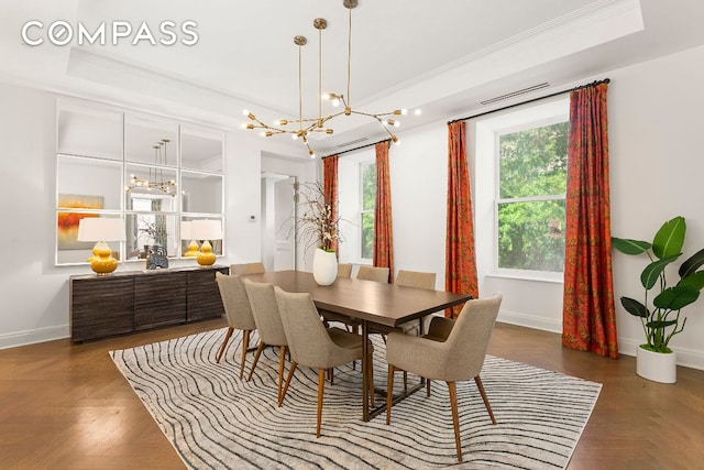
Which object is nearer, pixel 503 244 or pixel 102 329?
pixel 102 329

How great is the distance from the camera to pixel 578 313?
3539mm

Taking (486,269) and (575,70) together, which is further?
(486,269)

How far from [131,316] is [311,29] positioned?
12.4ft

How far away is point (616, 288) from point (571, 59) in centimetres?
229

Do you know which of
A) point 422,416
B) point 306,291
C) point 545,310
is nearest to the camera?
point 422,416

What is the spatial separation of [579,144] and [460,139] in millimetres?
1409

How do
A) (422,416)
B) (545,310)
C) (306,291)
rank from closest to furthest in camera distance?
1. (422,416)
2. (306,291)
3. (545,310)

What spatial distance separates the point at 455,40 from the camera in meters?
3.42

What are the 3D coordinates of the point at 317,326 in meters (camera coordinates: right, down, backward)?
(-0.21, 0.56, -2.09)

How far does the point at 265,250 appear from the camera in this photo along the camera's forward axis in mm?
7461

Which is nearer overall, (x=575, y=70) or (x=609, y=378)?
(x=609, y=378)

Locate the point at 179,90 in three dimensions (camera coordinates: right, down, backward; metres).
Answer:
(-2.19, -1.84, -4.36)

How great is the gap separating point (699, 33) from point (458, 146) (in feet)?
7.66

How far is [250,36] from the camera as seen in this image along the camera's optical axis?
3377mm

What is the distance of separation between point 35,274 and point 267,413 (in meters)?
3.44

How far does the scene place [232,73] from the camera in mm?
4148

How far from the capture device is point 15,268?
12.2 ft

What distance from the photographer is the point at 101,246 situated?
159 inches

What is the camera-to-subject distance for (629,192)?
339 centimetres

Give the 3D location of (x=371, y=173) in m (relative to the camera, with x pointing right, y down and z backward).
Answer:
(0.37, -1.17, -6.50)

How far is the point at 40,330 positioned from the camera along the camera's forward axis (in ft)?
12.6

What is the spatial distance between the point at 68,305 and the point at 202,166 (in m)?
2.43
